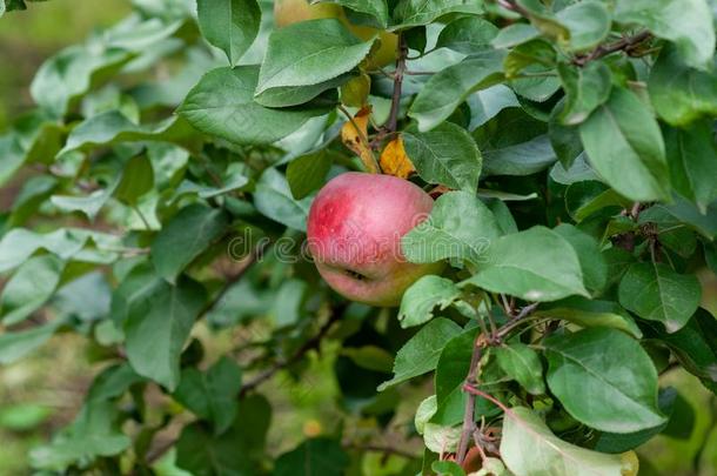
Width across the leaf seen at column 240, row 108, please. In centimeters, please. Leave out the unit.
4.0
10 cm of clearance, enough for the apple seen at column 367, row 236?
yes
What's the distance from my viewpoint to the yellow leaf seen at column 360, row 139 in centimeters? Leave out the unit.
90.9
